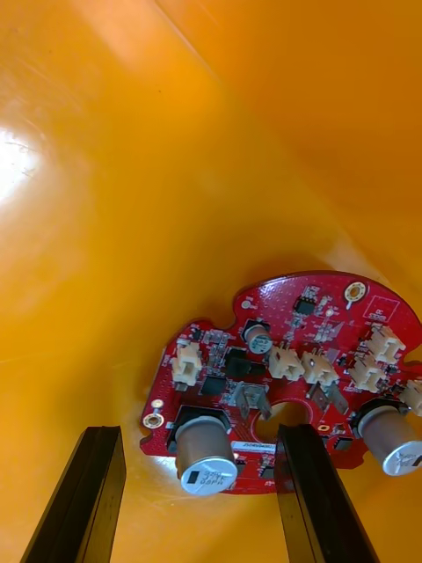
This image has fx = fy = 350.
Question: How far off is the spot at <194, 536> from whoever took this picture, in cm?
Answer: Relative to the camera, the spot at <194, 536> sits at a depth of 13.0 centimeters.

Question: If I'm looking through this camera, how far away is the spot at <236, 513>, in cm?
Answer: Seen from the camera, the spot at <236, 513> lies at a depth of 13.1 centimeters.

Question: What's the camera depth reading for the round red circuit board seen at <291, 353>, in cm?
Answer: The z-distance from the camera to the round red circuit board seen at <291, 353> is 9.7 centimeters.

